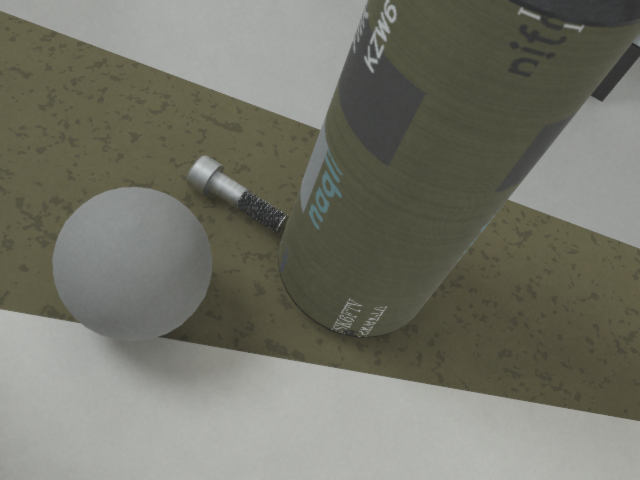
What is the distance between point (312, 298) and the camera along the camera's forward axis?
0.204m

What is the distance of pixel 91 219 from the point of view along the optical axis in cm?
16.9

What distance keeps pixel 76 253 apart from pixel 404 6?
0.100m

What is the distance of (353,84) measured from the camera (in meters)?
0.149

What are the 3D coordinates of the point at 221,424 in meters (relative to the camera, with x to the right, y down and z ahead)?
(-0.028, 0.053, 0.188)

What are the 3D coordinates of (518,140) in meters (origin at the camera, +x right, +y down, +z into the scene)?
(0.041, -0.021, 0.137)

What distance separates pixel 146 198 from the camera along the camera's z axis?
6.89 inches

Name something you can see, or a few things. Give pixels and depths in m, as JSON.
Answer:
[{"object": "ball", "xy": [132, 264], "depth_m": 0.165}]

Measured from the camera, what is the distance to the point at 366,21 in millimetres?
141

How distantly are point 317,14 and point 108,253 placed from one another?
1.290 metres

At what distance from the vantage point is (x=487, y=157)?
140 millimetres

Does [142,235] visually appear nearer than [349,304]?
Yes

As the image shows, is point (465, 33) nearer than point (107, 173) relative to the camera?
Yes

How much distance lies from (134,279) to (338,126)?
63mm

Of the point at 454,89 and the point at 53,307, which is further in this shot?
the point at 53,307

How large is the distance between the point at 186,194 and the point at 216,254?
26 mm

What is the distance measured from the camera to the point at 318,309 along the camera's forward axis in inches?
8.09

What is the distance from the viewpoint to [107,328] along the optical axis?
0.172m
